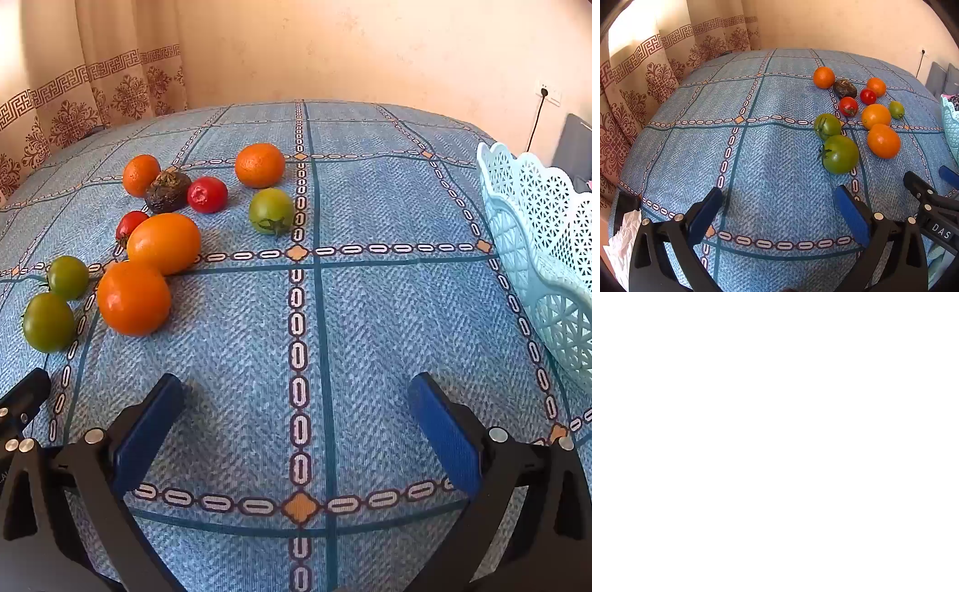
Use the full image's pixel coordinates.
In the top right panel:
Prompt: Which object lies further away from the lens, the blue checked tablecloth located at column 775, row 157 or the dark wrinkled fruit located at column 845, row 89?
Response: The dark wrinkled fruit.

Prompt: Quick one: depth of the point at column 686, row 197 in cm?
Response: 11 cm.

Prompt: Which is closer to where the photo was taken from, the point at column 744, row 107 or the point at column 713, row 201?
Response: The point at column 713, row 201.

Prompt: How far does the point at column 785, row 76 lie from the point of view of this shot in cm?
Response: 23 cm.

Prompt: Quick one: depth of the point at column 827, row 192 in cm?
Response: 11 cm.

Prompt: What is the depth value of the point at column 676, row 181 in cm?
Response: 12 cm.

Prompt: How far is the point at column 703, row 133 from where the picture was taken in cm?
Response: 16 cm.

Prompt: Checking: how far is the dark wrinkled fruit located at column 845, row 89 from the blue checked tablecloth located at column 775, row 157 in cm?
Response: 15 cm.

